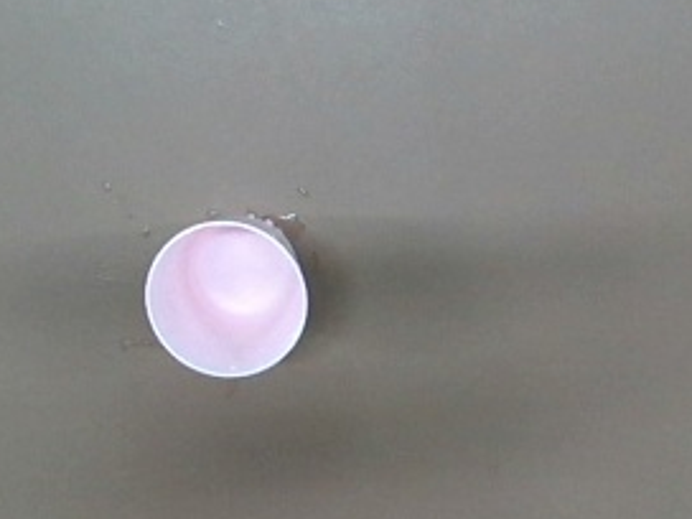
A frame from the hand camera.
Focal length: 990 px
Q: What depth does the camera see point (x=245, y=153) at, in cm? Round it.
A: 54cm
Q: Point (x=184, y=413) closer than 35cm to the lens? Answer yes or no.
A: no
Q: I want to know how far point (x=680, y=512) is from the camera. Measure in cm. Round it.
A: 58cm
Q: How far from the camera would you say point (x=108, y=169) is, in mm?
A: 542mm
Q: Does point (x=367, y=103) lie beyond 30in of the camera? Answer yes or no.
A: no
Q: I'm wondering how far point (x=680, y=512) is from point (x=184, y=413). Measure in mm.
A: 304mm
